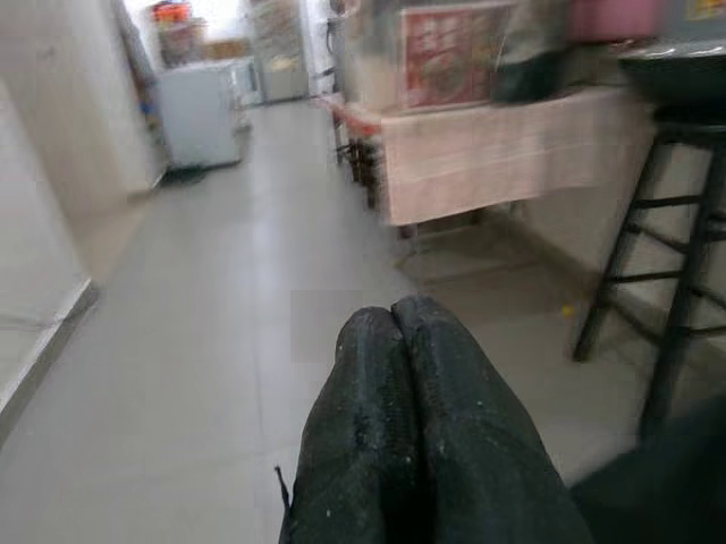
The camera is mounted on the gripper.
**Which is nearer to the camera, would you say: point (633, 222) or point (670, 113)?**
point (670, 113)

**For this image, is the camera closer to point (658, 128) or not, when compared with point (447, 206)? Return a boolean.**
True

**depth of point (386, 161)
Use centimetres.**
95.9

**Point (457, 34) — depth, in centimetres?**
93.3

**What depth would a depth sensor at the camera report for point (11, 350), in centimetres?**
127.3

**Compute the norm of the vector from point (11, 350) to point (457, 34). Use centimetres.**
142.2

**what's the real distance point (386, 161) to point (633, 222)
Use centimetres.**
54.5

